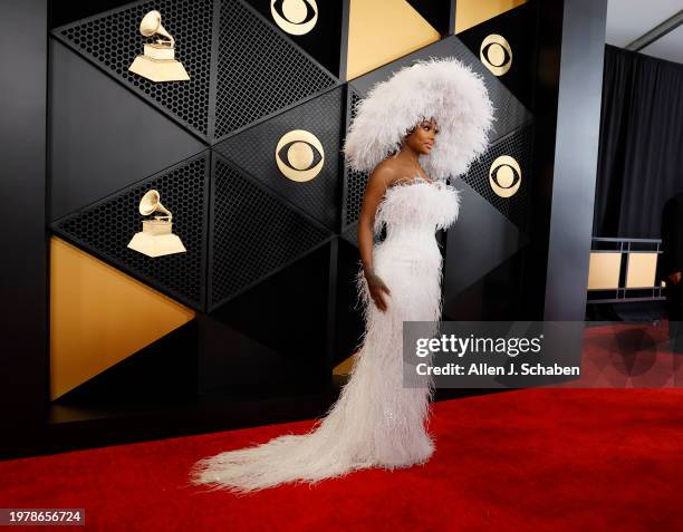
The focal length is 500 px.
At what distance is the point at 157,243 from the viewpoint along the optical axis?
7.93 ft

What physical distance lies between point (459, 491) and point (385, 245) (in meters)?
1.03

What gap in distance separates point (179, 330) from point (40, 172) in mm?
1037

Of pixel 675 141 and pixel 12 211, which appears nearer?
pixel 12 211

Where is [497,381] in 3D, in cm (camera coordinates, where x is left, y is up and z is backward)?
(-107, -80, -344)

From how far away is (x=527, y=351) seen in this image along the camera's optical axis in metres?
3.57

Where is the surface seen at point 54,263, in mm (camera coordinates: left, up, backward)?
(1360, 11, -2357)

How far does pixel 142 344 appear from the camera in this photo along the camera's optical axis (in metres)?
2.62

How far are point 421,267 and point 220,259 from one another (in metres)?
1.19

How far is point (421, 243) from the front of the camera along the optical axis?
210 centimetres

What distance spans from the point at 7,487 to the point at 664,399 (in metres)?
3.63

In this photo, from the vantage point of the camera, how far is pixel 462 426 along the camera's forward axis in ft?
8.86

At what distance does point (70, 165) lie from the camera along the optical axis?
235 cm

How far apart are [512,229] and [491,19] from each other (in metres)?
1.44

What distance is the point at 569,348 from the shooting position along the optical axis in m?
3.59

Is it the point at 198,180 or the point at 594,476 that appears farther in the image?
the point at 198,180

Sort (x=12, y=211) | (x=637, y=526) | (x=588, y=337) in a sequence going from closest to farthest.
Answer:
(x=637, y=526) < (x=12, y=211) < (x=588, y=337)

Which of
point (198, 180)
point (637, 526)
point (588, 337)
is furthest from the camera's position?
point (588, 337)

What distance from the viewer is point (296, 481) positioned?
6.59ft

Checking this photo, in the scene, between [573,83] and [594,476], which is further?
[573,83]

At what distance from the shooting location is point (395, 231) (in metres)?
2.12

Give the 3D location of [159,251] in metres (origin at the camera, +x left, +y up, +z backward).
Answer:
(0.89, 0.07, -2.43)

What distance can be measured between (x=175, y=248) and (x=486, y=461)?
5.86ft
